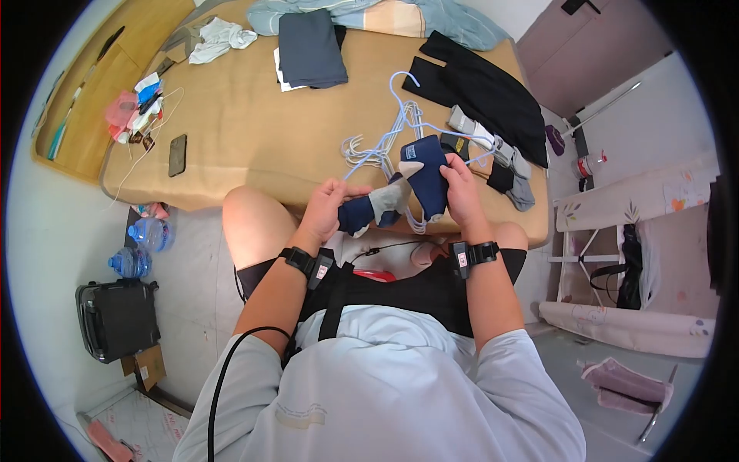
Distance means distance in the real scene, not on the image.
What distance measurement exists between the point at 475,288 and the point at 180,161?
88.1 centimetres

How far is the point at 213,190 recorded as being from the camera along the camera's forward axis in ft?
1.951

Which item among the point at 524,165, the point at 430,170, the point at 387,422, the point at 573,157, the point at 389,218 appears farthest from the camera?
the point at 573,157

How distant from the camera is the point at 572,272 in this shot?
91.8 centimetres

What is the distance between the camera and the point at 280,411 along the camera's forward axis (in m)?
0.202

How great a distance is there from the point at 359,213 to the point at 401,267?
583mm

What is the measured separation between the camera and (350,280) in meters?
0.521

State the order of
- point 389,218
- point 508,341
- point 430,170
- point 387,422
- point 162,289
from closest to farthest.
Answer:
point 387,422, point 508,341, point 430,170, point 389,218, point 162,289

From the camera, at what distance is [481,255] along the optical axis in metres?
0.390

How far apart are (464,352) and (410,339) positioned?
164 mm

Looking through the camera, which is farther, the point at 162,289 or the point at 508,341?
the point at 162,289

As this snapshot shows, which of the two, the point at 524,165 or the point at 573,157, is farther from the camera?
the point at 573,157

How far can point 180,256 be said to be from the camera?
917 millimetres

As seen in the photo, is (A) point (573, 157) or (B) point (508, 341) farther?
(A) point (573, 157)

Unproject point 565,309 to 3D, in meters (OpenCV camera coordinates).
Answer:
(0.947, 0.350, 0.774)

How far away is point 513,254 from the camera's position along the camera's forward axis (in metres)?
0.524

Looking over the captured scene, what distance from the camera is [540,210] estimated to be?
25.43 inches

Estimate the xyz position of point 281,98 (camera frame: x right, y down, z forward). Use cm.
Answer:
(-26.8, -43.6, 62.7)

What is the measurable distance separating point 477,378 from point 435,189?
0.350 m

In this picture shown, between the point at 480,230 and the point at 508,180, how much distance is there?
0.376 m

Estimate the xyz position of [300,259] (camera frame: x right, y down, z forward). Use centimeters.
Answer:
(-11.9, 4.3, 42.1)

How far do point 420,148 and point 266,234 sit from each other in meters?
0.357

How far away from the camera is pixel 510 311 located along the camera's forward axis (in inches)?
14.02
